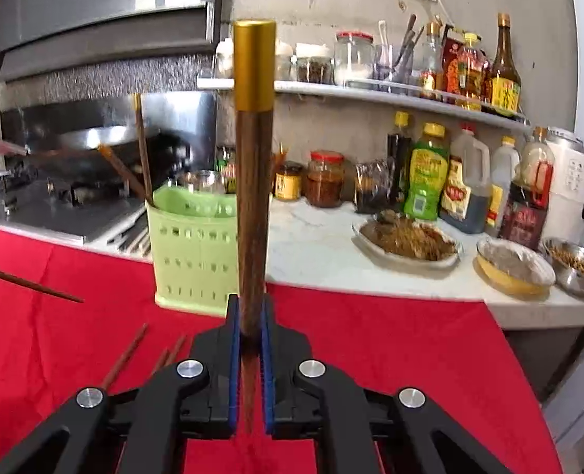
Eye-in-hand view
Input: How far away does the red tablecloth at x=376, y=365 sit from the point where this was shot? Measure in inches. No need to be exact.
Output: 13 inches
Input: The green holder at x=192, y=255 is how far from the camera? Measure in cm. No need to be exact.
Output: 36 centimetres
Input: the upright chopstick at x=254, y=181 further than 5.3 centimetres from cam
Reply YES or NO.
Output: YES
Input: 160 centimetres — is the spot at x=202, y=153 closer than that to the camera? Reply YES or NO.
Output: YES
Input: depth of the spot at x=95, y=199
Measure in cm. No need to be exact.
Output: 66 centimetres
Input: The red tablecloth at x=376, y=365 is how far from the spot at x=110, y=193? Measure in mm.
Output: 680 millimetres
